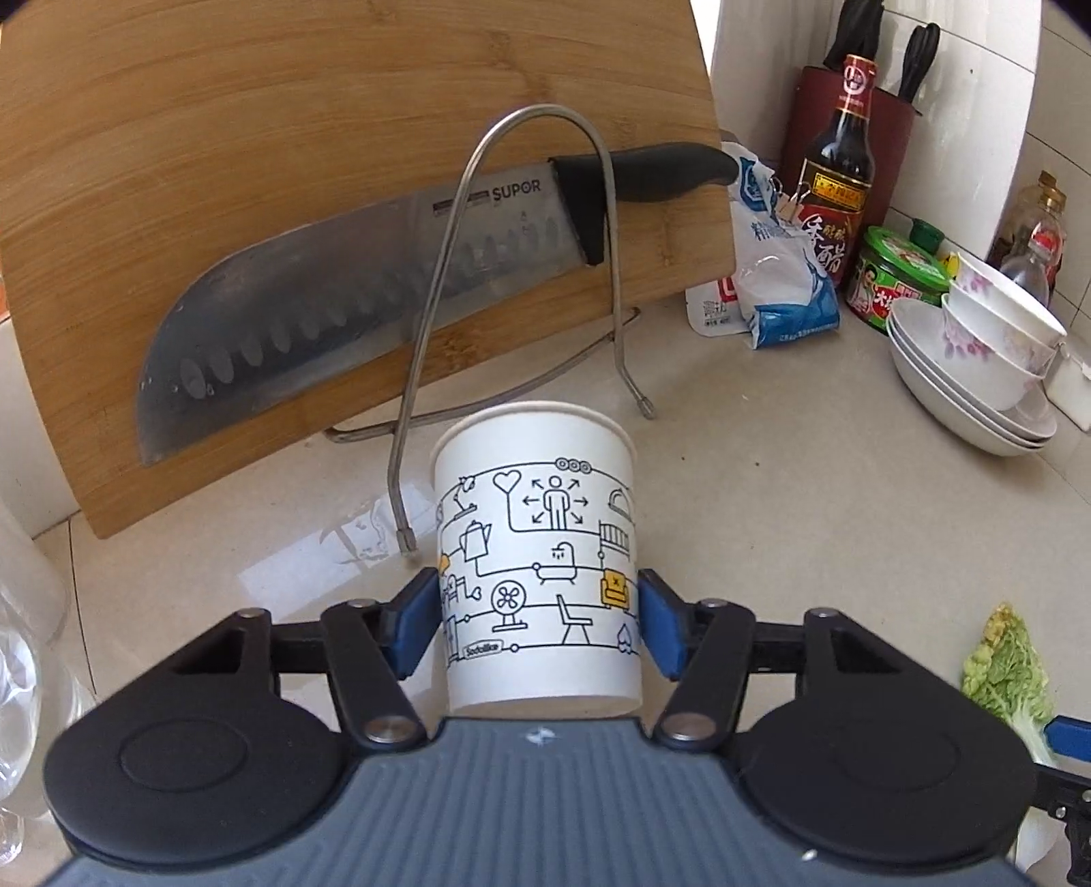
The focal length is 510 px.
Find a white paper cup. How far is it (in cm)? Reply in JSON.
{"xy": [532, 482], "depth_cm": 12.9}
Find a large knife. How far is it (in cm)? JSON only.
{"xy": [316, 300], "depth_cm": 13.8}
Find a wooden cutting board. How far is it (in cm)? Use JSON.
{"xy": [168, 136], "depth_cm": 9.4}
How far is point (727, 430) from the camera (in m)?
0.263
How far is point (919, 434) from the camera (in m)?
0.285
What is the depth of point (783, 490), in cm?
23.5
